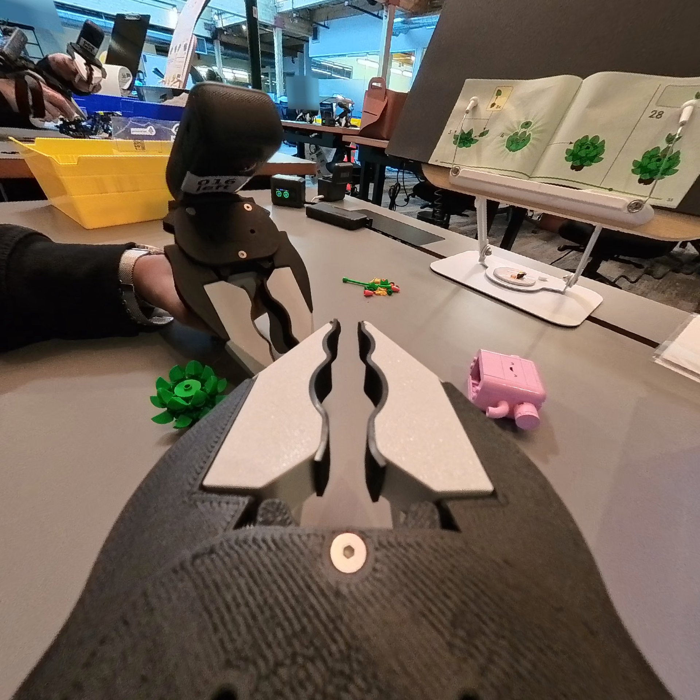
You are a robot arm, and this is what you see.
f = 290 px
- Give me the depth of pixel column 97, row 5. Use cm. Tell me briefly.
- Somewhere near 411.9 cm.
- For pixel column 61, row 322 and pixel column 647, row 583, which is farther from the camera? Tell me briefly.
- pixel column 61, row 322
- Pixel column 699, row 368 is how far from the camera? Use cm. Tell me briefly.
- Approximately 32.1 cm.
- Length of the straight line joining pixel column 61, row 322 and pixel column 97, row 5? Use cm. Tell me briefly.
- Roughly 700.4 cm.
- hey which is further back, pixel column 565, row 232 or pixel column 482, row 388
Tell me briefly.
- Pixel column 565, row 232 is the more distant one.
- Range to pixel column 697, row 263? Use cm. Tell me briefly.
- That's 296.1 cm.
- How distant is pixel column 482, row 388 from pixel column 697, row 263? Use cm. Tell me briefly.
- About 446.2 cm apart.
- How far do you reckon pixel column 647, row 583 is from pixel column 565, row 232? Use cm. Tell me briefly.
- I get 208.9 cm.
